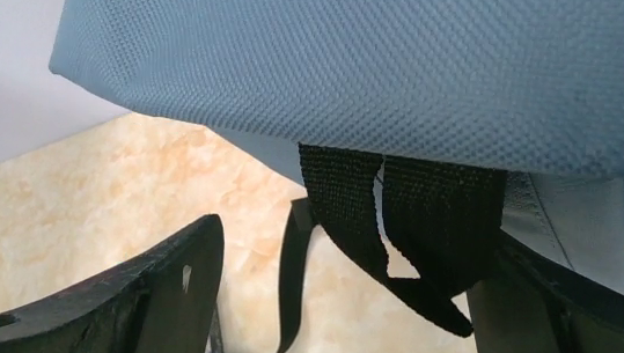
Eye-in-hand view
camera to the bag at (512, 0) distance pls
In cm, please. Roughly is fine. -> 7 cm
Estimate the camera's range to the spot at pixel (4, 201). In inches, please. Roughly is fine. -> 31 in
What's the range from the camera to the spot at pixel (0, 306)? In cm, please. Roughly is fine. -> 71 cm
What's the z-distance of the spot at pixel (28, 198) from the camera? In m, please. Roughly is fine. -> 0.77 m
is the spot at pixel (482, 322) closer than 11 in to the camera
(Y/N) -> Y
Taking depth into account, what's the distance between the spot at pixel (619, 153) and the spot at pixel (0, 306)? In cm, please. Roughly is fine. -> 81 cm
